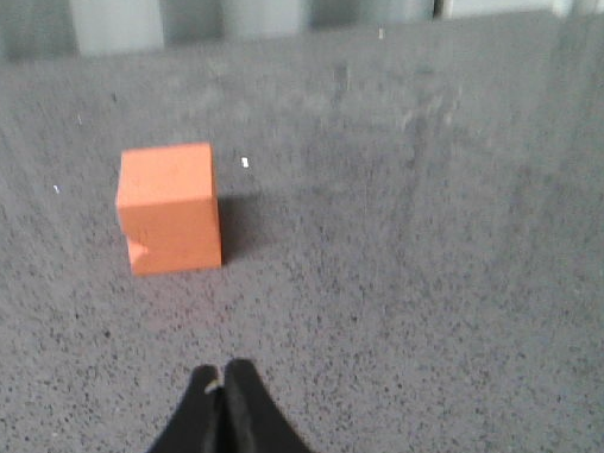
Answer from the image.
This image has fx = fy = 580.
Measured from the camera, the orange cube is 14.2 inches away.
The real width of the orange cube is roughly 2.3 inches.
